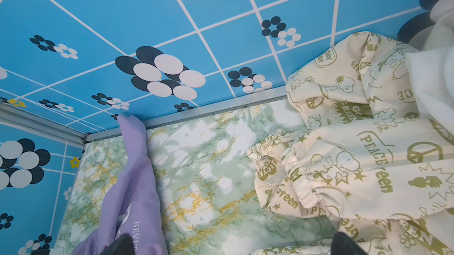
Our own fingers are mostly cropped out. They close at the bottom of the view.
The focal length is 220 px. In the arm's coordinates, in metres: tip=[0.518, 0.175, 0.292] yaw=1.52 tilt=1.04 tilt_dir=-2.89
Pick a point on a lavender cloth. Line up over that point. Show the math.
Lavender cloth: pixel (129, 210)
Where the gripper would land: (309, 246)
Gap right in the image ≈ -0.339 m
Gap up in the image ≈ 0.061 m
Image right, in the arm's axes = (cos(yaw), sin(yaw)) = (cos(1.52), sin(1.52)) = (0.051, 0.999)
Image up, in the arm's axes = (-sin(yaw), cos(yaw)) = (-0.999, 0.051)
Move = gap right × image right + gap up × image up = -0.339 × (0.051, 0.999) + 0.061 × (-0.999, 0.051) = (-0.078, -0.336) m
Goal = tip + move = (0.518, 0.175) + (-0.078, -0.336) = (0.440, -0.161) m
Distance to move = √((-0.078)² + (-0.336)²) = 0.345 m
Lined up to begin with (within 0.02 m)? 0.345 ≥ 0.02, so no
